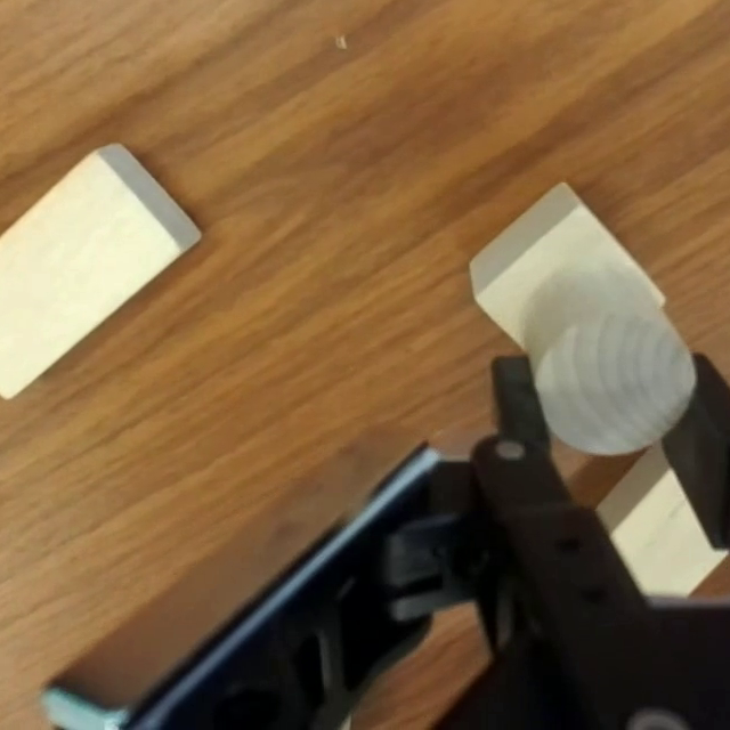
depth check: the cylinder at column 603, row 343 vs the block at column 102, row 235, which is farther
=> the block
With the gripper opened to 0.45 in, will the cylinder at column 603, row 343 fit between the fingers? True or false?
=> false
